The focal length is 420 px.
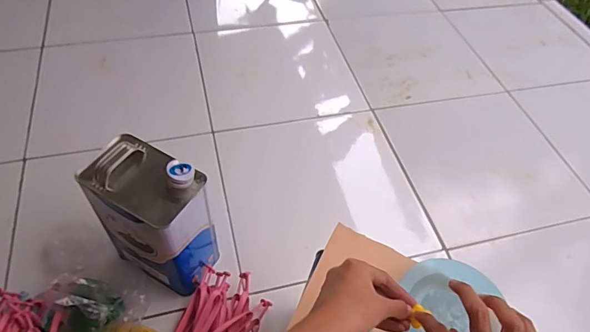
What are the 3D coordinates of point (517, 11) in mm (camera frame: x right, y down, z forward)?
(711, -492, 1338)

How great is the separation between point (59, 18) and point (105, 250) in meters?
0.757

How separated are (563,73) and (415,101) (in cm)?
47.6

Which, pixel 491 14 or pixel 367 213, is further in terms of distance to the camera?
pixel 491 14

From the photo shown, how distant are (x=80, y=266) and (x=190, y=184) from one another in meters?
0.280

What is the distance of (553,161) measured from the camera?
923mm

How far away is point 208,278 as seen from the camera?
2.339 ft

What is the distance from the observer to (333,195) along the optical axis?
2.889 feet

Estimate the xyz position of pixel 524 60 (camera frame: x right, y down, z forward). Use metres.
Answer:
(0.660, -0.302, 1.203)

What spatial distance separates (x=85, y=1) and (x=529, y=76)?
127.4cm

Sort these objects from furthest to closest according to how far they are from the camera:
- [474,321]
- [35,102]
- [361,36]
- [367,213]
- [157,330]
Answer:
[361,36]
[35,102]
[367,213]
[157,330]
[474,321]

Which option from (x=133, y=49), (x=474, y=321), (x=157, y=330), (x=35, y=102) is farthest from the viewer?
(x=133, y=49)

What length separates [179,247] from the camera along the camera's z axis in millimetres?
596

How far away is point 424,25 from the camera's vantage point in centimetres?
121.8

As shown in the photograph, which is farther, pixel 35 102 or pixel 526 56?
pixel 526 56

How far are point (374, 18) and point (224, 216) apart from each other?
2.556 ft

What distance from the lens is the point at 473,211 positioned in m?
0.898

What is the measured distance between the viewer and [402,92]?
107.0 centimetres

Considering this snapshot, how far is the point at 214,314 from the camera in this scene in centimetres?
66.1

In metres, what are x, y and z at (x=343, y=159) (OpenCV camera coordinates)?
(0.109, -0.016, 0.937)

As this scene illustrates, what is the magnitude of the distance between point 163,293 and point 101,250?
0.132 metres

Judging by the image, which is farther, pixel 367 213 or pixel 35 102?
pixel 35 102

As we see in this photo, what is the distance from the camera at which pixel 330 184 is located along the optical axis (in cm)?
89.8
